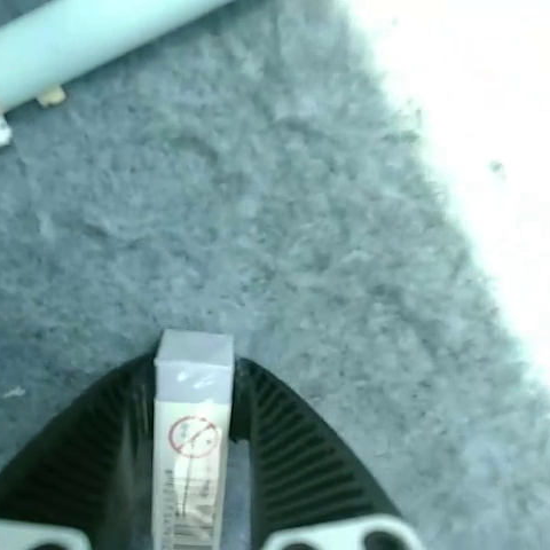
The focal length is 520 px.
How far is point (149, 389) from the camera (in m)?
0.11
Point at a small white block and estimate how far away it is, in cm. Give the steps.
Pixel: (191, 457)
Endpoints: (154, 439), (227, 441)
Size in the image = sqrt((227 - 154)**2 + (441 - 439)**2) = 73 px
True size ~ 1.5 cm
Distance = focal length * true size / size in the image = 520 * 1.5 / 73 = 10.7 cm
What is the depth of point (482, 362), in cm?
11.9
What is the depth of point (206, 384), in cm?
10.4
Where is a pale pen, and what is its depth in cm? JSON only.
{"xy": [72, 34], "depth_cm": 9.0}
